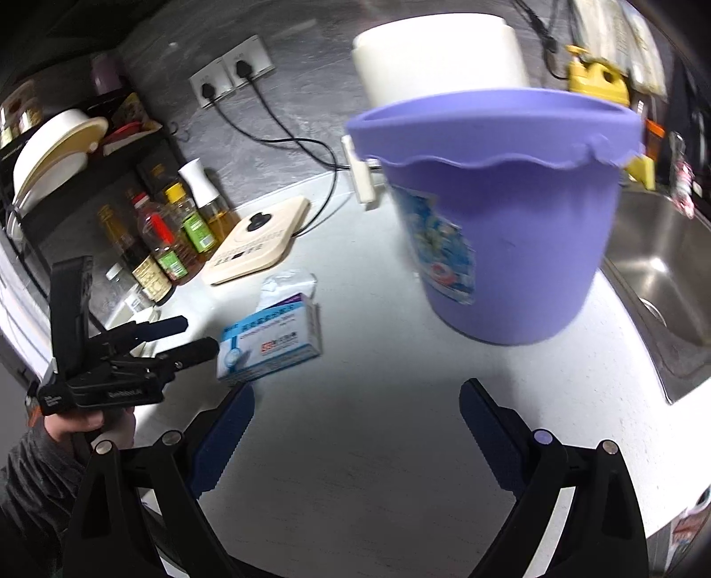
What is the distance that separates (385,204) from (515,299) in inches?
13.01

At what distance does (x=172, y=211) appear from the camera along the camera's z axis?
451 mm

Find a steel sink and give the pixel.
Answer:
(662,276)

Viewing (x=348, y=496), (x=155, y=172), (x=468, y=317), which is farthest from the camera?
(x=155, y=172)

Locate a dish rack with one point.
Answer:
(53, 147)

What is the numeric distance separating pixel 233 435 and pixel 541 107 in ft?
1.016

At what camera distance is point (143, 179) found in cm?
49.4

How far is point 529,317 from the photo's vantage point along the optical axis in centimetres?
14.9

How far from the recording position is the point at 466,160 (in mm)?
83

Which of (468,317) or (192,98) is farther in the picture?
(192,98)

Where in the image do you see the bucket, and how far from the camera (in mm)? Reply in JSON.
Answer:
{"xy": [502, 222], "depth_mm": 107}

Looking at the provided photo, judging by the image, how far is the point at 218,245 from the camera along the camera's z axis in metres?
0.543

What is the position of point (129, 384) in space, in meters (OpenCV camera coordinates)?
(-0.143, 0.050, 0.123)

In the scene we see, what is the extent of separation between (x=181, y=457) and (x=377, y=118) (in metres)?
0.226

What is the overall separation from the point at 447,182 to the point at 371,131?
0.133ft

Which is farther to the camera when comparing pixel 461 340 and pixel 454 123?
pixel 461 340

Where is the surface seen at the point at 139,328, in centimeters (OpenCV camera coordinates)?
(-21.9, 2.4, 21.2)

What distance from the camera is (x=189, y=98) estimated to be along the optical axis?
374 millimetres

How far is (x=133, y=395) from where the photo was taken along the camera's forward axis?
0.124 m

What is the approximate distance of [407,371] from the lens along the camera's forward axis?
203 millimetres
